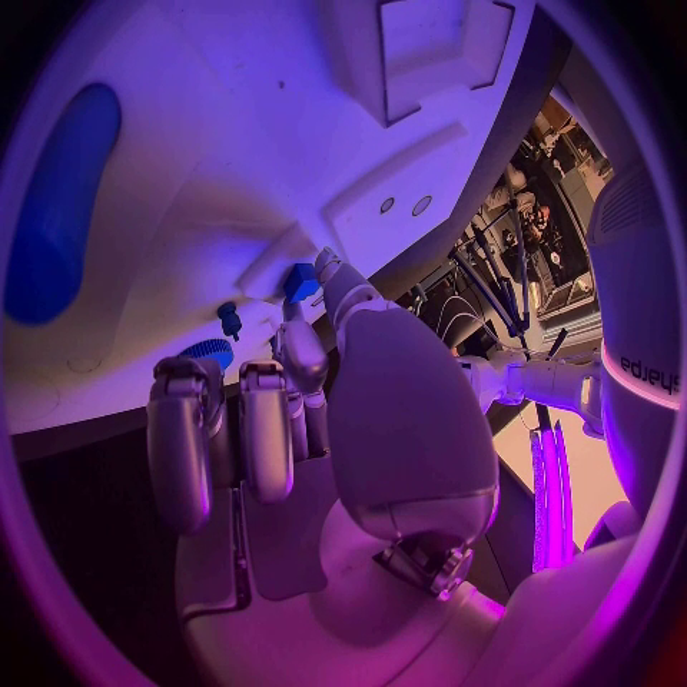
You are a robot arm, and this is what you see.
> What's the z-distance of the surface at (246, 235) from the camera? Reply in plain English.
The surface at (246, 235) lies at roughly 88mm from the camera.
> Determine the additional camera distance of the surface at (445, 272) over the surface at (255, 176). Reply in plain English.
The difference in camera distance, the surface at (445, 272) minus the surface at (255, 176), is 1138mm.
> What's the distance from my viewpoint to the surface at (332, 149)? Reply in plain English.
The estimated depth of the surface at (332, 149) from the camera is 75mm.
